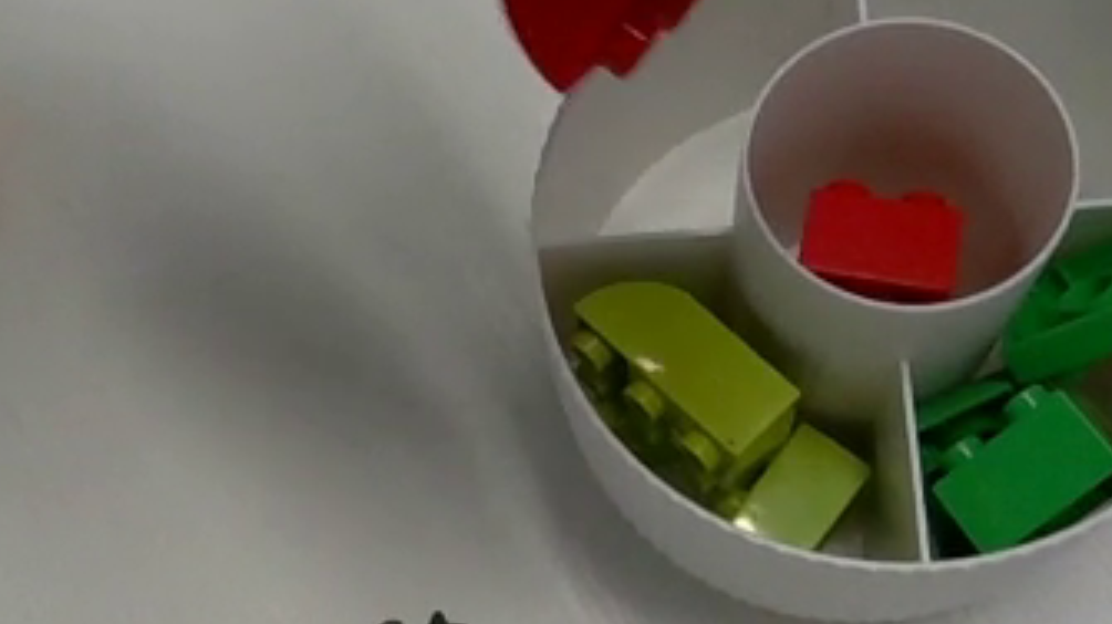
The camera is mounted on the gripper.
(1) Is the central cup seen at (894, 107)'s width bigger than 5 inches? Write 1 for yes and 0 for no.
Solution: 0
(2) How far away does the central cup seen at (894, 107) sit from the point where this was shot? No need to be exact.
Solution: 10 inches
